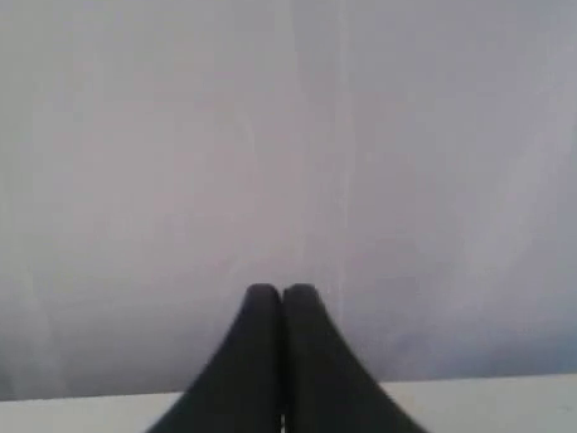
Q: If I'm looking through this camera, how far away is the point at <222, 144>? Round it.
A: 22 inches.
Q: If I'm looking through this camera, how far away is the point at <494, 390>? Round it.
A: 27 inches.
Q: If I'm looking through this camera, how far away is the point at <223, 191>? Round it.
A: 23 inches.
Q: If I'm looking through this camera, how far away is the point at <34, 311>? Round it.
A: 27 inches.
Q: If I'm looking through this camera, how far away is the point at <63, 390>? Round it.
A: 30 inches.
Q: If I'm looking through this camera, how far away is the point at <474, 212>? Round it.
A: 25 inches.
